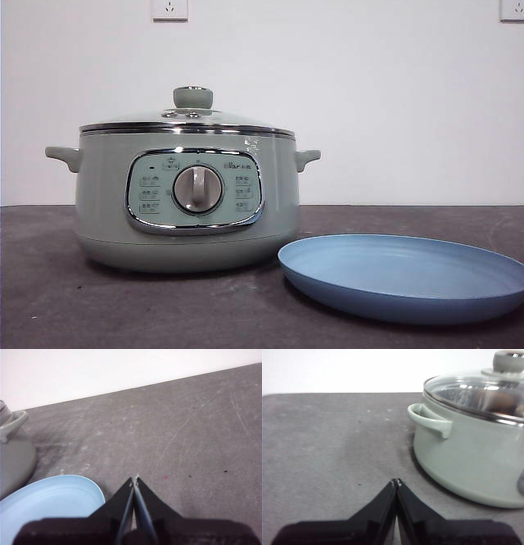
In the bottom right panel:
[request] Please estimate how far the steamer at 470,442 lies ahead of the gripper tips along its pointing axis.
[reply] 9.5 cm.
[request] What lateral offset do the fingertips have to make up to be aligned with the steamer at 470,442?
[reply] Right 8.9 cm.
